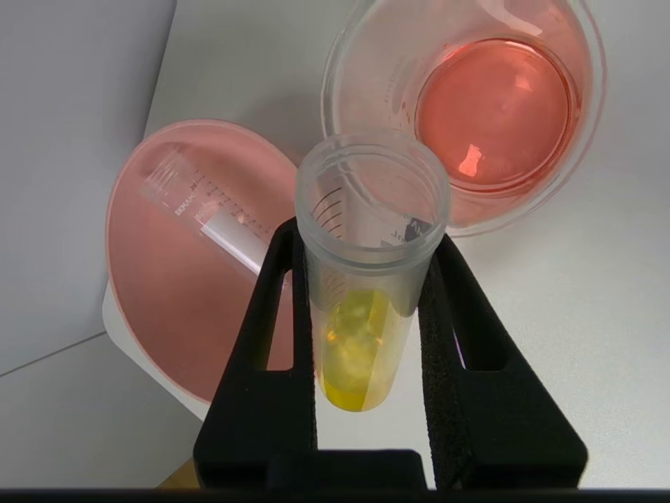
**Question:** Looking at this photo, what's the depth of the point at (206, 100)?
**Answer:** 293 mm

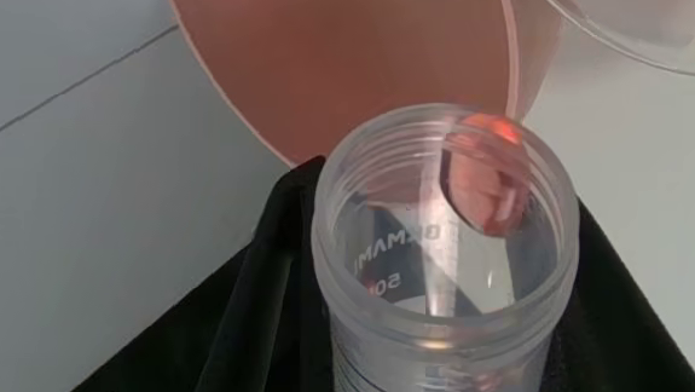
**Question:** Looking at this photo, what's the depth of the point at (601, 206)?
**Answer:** 316 mm

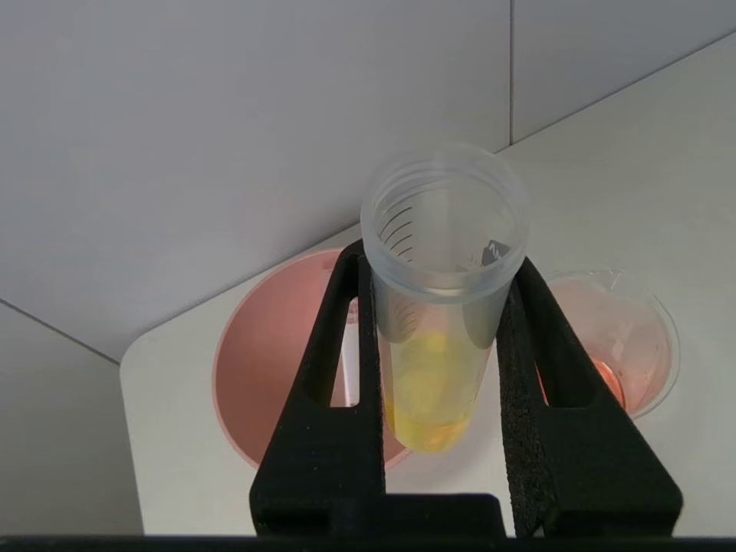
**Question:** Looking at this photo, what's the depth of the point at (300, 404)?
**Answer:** 80 mm

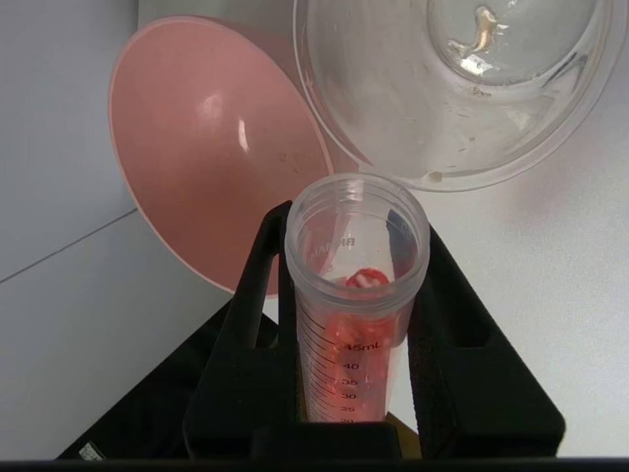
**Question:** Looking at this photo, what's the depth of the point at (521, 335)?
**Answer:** 261 mm

